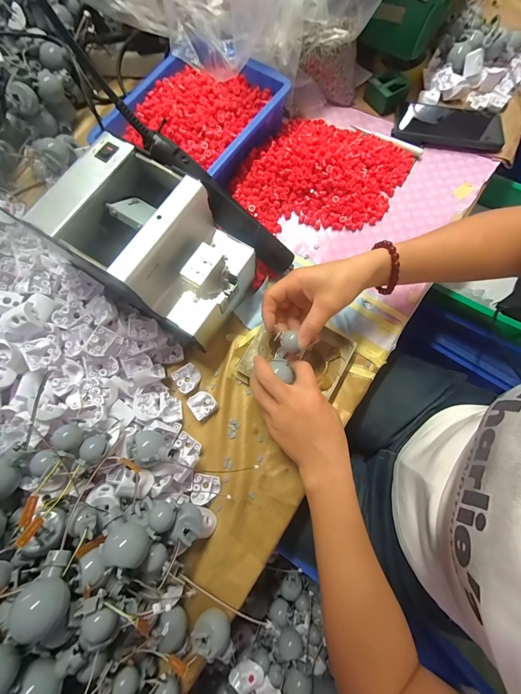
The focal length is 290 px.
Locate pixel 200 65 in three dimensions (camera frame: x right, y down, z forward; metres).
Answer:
(-0.091, -0.430, 0.444)

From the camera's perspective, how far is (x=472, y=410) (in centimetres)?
39.6

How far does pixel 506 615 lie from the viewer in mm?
180

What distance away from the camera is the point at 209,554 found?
32.9cm

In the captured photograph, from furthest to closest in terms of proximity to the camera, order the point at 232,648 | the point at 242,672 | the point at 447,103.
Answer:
the point at 447,103, the point at 242,672, the point at 232,648

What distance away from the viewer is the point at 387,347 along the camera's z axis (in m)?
0.39

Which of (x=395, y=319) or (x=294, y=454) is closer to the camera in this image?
(x=294, y=454)

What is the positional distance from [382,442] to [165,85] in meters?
0.62

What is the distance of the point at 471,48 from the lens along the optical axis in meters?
0.48

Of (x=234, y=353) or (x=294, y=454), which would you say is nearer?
(x=294, y=454)

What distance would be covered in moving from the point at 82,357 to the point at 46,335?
4.2 centimetres

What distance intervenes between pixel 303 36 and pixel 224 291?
0.41 metres

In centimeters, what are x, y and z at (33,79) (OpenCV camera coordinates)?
(-34.2, -40.3, 43.8)

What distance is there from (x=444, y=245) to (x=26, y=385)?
45.2cm

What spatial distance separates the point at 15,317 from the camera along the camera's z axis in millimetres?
294

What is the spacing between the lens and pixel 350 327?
38.8 centimetres

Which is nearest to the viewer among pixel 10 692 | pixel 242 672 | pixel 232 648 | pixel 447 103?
pixel 10 692

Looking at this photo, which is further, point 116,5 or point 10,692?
point 116,5

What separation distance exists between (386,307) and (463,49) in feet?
1.57

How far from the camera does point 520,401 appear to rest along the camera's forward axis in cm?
22.7

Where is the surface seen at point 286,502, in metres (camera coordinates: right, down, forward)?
(0.030, 0.183, 0.342)

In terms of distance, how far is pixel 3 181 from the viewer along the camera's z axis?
0.46 metres

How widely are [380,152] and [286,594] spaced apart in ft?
2.32
